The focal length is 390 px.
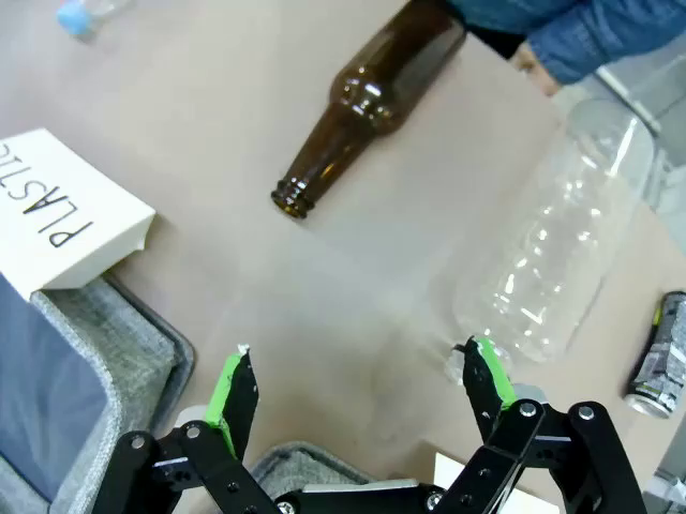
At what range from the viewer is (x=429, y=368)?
0.845 ft

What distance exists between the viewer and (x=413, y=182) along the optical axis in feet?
0.88

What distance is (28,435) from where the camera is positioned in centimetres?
20.9

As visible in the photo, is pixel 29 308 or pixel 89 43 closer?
pixel 29 308

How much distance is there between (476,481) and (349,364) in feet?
0.59

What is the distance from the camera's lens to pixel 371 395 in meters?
0.25

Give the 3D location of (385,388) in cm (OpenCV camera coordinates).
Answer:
(2.8, 8.2, 25.2)

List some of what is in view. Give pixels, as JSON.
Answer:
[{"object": "clear plastic bottle", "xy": [557, 246]}]

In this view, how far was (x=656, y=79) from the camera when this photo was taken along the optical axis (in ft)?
3.83

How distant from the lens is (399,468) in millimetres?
248

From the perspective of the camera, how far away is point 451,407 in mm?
257

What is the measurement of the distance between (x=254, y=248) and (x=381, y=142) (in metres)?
0.12

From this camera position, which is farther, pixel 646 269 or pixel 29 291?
pixel 646 269

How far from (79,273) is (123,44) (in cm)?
21.1

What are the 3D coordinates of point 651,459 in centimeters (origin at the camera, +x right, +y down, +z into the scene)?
(31.8, 20.2, 27.8)

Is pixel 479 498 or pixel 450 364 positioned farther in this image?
pixel 450 364

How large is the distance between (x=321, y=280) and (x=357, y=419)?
0.10m

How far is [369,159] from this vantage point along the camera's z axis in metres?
0.27
